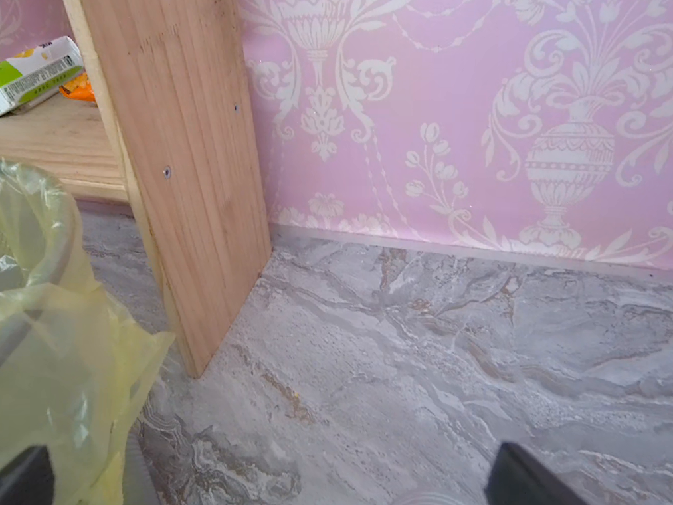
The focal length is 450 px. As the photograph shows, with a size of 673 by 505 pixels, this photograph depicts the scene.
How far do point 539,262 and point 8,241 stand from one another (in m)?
0.550

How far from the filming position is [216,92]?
40.2 cm

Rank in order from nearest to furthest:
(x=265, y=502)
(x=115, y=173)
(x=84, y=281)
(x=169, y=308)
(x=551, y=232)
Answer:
1. (x=84, y=281)
2. (x=115, y=173)
3. (x=265, y=502)
4. (x=169, y=308)
5. (x=551, y=232)

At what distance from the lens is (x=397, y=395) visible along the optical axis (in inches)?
17.44

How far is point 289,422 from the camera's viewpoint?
1.381ft

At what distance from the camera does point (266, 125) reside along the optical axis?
581 mm

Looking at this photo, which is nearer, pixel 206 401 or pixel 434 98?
pixel 206 401

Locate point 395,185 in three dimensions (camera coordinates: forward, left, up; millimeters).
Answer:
(595, -72, 82)

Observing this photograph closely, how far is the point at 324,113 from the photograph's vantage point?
1.824ft

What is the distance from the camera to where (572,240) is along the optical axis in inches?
23.26

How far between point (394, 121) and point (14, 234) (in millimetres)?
419

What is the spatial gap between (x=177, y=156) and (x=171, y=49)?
0.080 m

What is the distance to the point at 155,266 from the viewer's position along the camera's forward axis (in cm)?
36.3

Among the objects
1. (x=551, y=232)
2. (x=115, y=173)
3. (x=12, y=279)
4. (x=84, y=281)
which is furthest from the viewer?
(x=551, y=232)

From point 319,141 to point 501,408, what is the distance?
0.343 metres

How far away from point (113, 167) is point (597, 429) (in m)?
0.452

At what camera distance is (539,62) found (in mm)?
478

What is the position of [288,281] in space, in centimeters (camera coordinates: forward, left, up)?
(56.1, 6.3, -3.2)

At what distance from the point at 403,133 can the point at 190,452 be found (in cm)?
39.7

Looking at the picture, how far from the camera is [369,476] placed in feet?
1.274

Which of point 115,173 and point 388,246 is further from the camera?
point 388,246

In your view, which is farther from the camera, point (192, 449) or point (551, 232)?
point (551, 232)

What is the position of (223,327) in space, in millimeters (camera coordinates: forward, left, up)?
(490, 127, -77)
